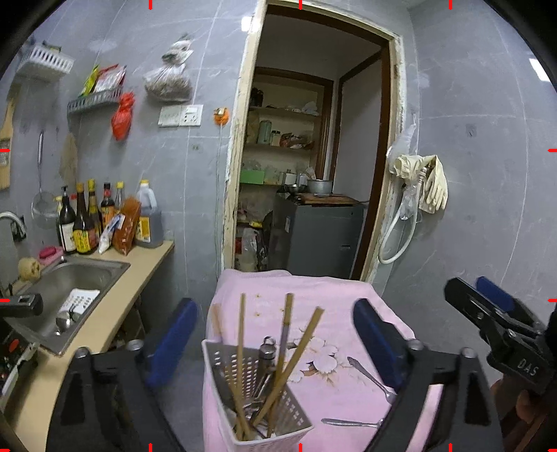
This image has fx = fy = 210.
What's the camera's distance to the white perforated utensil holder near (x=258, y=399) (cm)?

20.0

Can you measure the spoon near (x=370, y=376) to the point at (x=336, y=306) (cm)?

23.2

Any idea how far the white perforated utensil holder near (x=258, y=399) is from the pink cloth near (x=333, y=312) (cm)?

35.3

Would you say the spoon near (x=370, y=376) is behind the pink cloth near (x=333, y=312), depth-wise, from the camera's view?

Nope

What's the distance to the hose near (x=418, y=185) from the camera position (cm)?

70.5

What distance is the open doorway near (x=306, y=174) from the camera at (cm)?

197.6

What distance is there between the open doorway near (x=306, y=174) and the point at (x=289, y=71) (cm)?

109.7

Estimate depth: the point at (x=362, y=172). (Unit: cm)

136.9

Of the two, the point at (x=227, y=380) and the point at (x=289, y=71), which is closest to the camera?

point at (x=227, y=380)

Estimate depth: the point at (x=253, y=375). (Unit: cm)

21.2

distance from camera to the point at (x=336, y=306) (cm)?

53.8

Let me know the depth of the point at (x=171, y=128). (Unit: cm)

65.2

